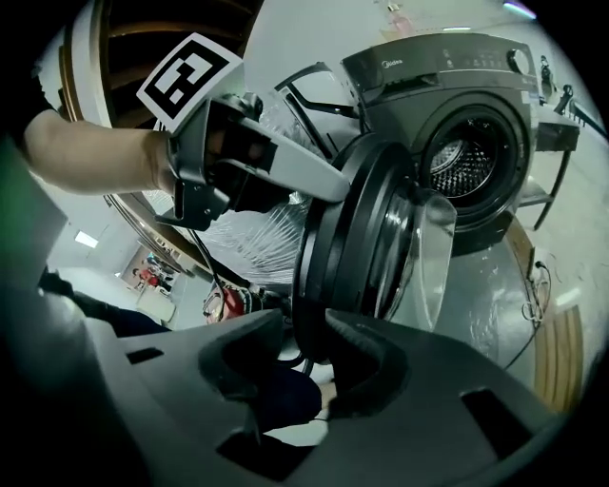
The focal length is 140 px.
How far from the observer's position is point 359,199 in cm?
12.4

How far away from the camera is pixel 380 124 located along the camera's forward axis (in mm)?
270

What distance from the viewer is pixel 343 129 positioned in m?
0.802

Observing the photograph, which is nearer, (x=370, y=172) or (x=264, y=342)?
(x=264, y=342)

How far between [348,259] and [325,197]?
0.197 ft

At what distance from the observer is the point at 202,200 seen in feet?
0.383

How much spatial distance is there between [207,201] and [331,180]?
116 millimetres

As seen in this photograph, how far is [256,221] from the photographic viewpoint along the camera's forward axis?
1.363ft

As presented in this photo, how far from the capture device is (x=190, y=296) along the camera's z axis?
212.6 centimetres

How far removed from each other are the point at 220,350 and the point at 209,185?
0.422 feet

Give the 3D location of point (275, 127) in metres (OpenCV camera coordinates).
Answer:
(-0.078, -0.320, 0.333)

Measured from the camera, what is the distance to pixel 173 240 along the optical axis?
2.557ft

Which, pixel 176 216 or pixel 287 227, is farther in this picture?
pixel 287 227

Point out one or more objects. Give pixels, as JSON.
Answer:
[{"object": "grey front-loading washing machine", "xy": [447, 77]}]

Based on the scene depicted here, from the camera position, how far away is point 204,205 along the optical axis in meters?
0.120

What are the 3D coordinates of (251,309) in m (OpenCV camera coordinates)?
(-0.239, 0.313, 0.606)

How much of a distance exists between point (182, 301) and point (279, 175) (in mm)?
3339

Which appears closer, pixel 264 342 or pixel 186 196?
pixel 264 342
